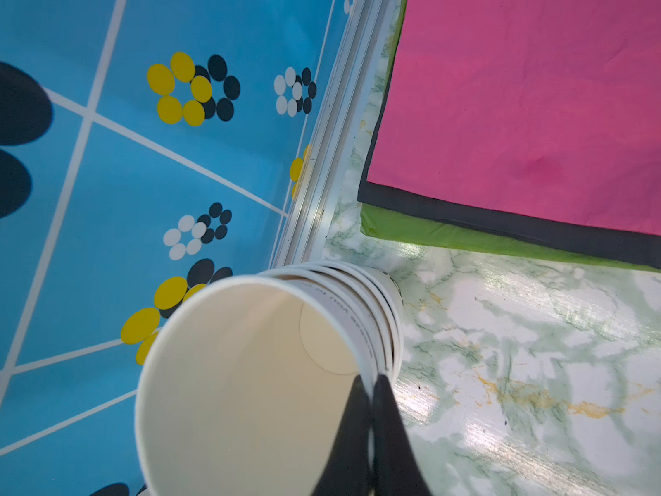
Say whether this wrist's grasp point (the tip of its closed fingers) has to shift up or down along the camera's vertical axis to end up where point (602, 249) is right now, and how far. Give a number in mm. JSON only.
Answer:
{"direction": "up", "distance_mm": 43}

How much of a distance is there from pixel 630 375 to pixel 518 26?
0.26m

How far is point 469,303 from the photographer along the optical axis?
241mm

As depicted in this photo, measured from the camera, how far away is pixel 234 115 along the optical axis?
0.25 metres

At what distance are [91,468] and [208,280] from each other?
0.512 feet

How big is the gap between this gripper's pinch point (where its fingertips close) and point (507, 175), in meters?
0.17

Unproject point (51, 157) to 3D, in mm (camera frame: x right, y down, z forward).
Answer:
(-148, -47, 171)

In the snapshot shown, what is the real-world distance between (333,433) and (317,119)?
12.46 inches

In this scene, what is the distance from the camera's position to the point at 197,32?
0.669 ft

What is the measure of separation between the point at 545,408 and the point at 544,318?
6.9cm

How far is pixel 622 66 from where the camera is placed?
153 millimetres

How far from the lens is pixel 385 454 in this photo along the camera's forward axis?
6.4 cm

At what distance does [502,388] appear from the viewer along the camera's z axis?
0.754 feet

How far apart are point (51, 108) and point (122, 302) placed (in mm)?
127

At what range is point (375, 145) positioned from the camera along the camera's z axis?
0.21 metres

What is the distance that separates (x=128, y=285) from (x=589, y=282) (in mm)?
361

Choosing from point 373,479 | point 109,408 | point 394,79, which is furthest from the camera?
point 109,408

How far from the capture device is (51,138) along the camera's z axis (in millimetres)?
168

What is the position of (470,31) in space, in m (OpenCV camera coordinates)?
(0.106, -0.154, 0.189)

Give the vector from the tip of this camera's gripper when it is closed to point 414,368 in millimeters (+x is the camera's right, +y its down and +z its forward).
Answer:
(68, 61, 165)

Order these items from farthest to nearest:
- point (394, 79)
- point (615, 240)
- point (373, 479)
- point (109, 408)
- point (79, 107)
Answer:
1. point (109, 408)
2. point (394, 79)
3. point (79, 107)
4. point (615, 240)
5. point (373, 479)

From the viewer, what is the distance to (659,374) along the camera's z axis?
18.4 cm

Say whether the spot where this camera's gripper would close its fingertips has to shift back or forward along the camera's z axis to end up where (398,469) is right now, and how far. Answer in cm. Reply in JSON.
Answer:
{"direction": "back", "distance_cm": 3.6}

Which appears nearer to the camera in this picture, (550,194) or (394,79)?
(550,194)

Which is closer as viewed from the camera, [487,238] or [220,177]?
[487,238]

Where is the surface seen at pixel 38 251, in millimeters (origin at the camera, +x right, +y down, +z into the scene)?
(-162, 0, 183)

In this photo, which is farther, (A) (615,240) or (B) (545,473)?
(B) (545,473)
